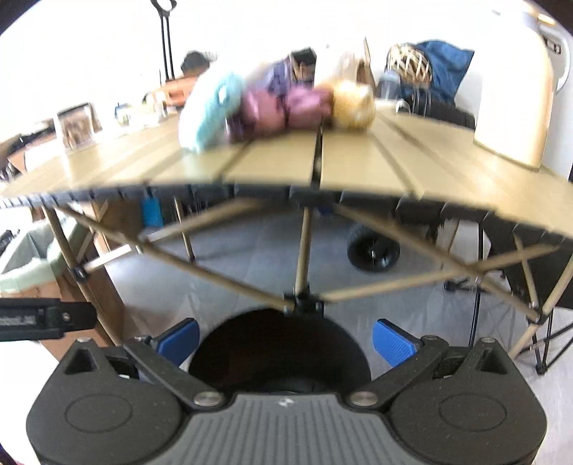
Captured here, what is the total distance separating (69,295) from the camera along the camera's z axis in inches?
15.72

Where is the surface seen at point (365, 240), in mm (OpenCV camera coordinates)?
(235, -54, 787)

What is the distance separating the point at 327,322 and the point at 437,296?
0.586m

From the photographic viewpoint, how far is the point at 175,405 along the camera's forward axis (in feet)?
0.169

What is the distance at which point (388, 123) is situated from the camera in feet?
1.235

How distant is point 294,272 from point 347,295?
0.533 m

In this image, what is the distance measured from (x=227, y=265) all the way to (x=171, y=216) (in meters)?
0.315

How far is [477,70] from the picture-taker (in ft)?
2.534

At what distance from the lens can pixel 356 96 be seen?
0.797ft

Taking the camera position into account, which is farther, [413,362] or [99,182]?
[99,182]

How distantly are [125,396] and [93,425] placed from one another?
0.043 feet

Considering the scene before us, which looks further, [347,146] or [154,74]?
[154,74]

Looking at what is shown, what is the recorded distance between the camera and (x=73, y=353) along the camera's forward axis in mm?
63

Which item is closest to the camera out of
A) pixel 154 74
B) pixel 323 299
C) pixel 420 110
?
pixel 323 299

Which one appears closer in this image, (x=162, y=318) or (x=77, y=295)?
(x=77, y=295)

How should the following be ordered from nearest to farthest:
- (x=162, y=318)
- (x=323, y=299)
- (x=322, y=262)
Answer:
(x=323, y=299) → (x=162, y=318) → (x=322, y=262)

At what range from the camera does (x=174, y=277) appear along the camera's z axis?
32.46 inches

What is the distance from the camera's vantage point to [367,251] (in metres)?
0.799

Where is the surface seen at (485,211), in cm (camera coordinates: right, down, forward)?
(12.1, -2.9, 12.9)

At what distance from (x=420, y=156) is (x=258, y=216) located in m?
0.945

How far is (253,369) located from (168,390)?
0.384 m

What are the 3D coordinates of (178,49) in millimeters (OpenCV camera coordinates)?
(-524, -1006, 904)

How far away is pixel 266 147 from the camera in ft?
0.692
